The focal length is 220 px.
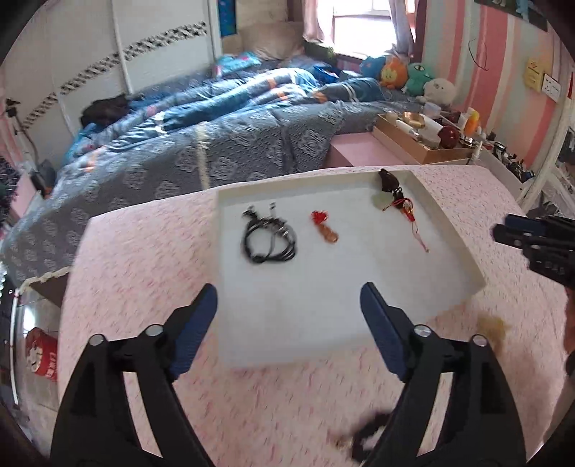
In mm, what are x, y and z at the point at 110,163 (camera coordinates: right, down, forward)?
(-584, -216, 538)

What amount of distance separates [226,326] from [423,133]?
0.663 meters

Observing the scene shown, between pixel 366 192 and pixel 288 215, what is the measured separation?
0.456ft

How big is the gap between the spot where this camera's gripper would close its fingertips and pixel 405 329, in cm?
7.5

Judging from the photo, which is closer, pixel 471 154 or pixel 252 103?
pixel 471 154

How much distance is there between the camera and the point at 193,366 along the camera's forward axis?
18.8 centimetres

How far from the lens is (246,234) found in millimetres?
284

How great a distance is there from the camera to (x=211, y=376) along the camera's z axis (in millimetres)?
182

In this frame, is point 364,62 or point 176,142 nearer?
point 176,142

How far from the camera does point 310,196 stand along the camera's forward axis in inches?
13.39

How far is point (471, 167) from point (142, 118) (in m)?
1.607

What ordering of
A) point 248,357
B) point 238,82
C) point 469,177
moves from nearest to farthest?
point 248,357 < point 469,177 < point 238,82

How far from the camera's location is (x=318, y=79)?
1.433 m

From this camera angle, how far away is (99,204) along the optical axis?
50.3cm

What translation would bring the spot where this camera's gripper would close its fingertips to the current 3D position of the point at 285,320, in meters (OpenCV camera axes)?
(-0.002, 0.064, 0.094)

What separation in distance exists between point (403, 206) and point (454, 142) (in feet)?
1.369

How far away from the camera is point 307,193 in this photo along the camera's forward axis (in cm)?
34.2

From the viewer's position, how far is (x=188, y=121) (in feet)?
3.256

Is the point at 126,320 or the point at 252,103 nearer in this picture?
the point at 126,320

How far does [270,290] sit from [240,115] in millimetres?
611

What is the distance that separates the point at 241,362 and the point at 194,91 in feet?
4.673

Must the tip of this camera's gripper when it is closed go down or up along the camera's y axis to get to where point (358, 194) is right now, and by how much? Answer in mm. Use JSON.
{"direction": "up", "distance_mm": 91}

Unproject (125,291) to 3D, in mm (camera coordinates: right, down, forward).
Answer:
(-223, 87, 239)

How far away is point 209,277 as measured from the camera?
0.849 ft

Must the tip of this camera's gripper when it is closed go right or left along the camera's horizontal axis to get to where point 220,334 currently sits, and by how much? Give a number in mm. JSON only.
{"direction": "left", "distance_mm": 72}

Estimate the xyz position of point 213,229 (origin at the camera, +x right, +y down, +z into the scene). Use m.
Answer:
(-0.106, 0.001, 0.307)

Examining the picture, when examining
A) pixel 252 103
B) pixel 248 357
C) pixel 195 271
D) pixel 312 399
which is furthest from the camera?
pixel 252 103
